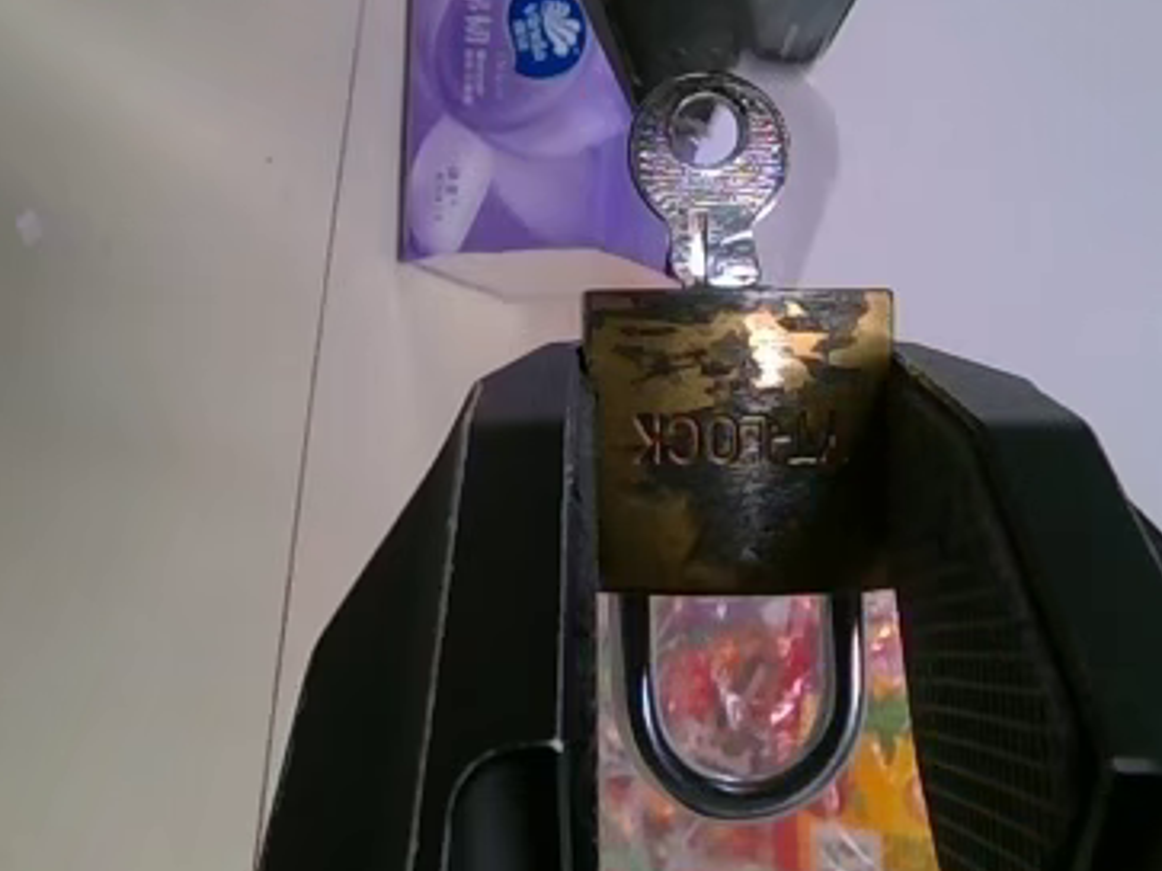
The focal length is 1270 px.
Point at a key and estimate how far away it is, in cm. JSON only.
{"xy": [737, 385], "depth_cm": 9.5}
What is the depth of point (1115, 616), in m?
0.064
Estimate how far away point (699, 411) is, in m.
0.096
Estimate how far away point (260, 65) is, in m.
0.317
